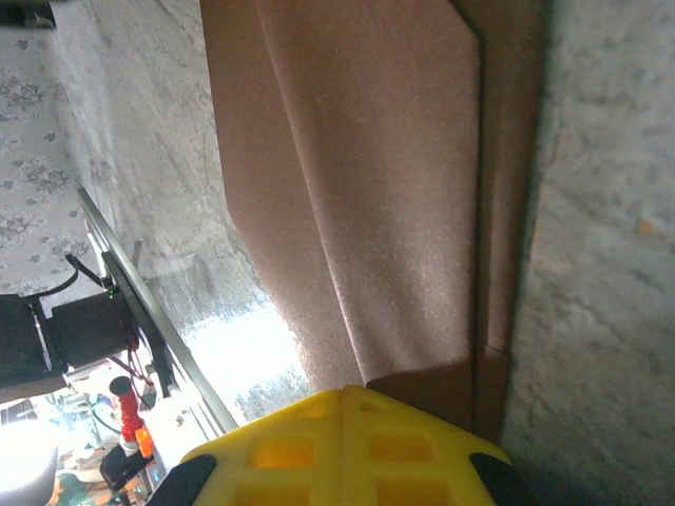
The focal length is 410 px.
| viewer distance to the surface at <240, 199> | 12 cm |
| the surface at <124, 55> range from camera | 18 cm |
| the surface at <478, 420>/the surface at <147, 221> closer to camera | The surface at <478, 420> |
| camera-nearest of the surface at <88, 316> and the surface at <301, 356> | The surface at <301, 356> |
